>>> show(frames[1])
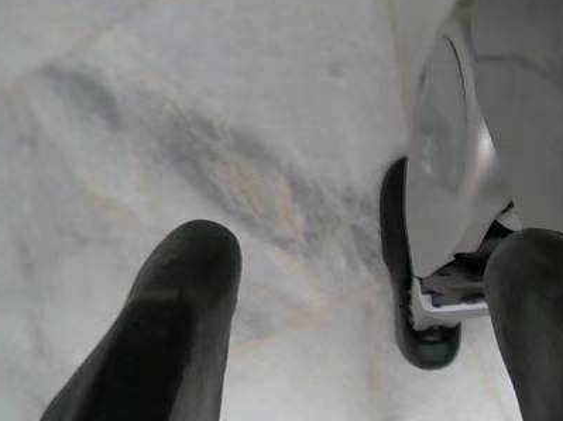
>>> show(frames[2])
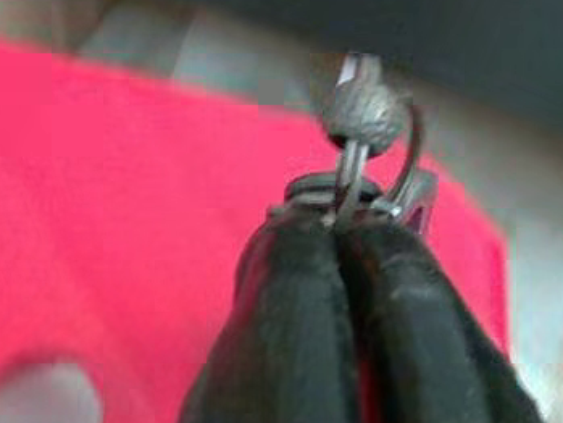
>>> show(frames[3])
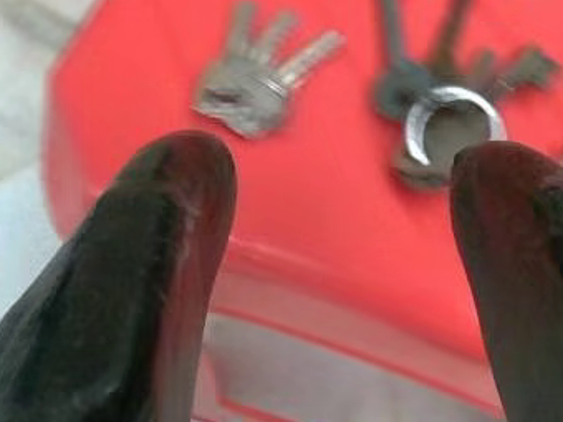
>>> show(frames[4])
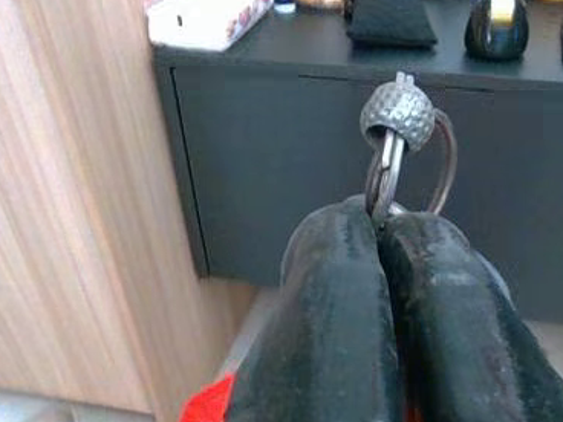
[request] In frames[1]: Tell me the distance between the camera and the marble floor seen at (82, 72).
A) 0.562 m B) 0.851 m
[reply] A)
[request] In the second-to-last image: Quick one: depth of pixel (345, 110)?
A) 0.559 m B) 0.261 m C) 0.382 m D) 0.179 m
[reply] D)
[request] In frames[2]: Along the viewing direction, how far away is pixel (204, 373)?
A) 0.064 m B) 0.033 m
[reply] A)
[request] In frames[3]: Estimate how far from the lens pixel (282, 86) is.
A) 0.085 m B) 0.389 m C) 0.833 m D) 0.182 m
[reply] D)
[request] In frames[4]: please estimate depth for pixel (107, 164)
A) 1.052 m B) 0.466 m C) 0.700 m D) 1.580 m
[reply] C)
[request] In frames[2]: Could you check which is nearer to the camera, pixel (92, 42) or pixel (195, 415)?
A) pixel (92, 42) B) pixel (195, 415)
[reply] B)
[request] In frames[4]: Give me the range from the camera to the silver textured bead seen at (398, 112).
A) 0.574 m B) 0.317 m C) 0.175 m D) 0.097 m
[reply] D)
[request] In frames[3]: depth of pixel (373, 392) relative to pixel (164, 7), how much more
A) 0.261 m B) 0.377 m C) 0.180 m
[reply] B)
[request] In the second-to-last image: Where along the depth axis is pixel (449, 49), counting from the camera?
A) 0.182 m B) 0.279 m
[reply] A)
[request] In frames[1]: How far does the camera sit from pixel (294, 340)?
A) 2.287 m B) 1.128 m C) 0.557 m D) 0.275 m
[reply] C)
